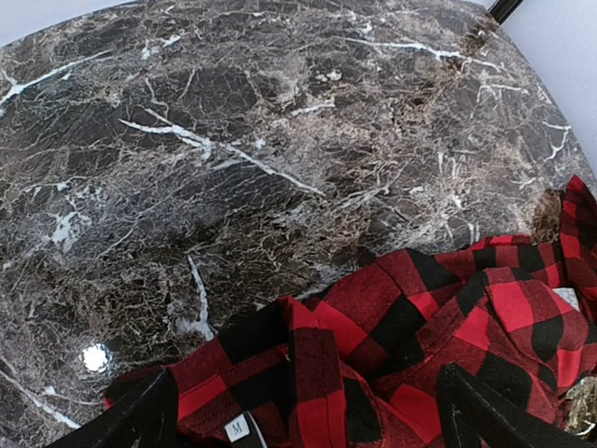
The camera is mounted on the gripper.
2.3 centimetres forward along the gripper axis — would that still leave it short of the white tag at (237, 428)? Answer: No
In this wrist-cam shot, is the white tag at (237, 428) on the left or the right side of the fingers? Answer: left
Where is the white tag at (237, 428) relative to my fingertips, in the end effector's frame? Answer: 2.7 centimetres left, 4.4 centimetres down, 0.9 centimetres forward
